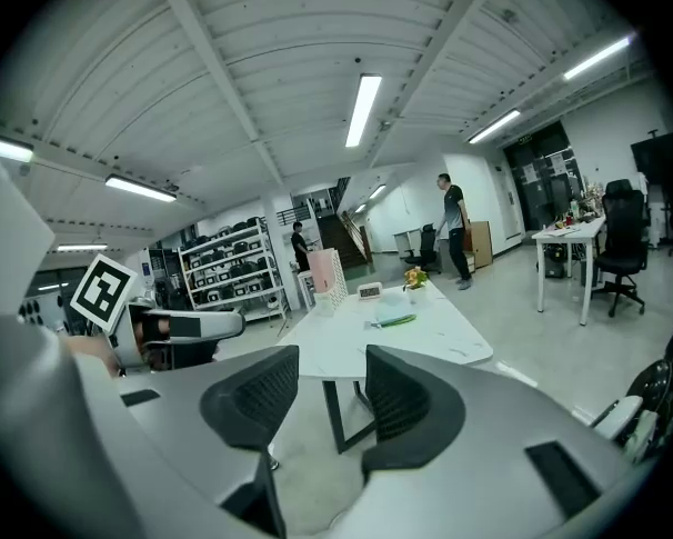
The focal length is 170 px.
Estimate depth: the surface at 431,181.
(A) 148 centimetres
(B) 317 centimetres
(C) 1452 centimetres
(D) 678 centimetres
B
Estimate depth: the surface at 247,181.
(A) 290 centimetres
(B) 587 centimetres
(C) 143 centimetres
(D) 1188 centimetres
A
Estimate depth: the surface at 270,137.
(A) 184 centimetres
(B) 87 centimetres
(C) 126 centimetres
A
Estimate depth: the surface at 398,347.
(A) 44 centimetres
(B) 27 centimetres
A
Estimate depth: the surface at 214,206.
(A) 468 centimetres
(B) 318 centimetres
B
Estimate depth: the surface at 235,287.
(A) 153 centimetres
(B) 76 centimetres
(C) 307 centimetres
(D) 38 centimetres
C
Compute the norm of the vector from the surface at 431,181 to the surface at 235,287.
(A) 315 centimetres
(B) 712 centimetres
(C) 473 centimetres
C
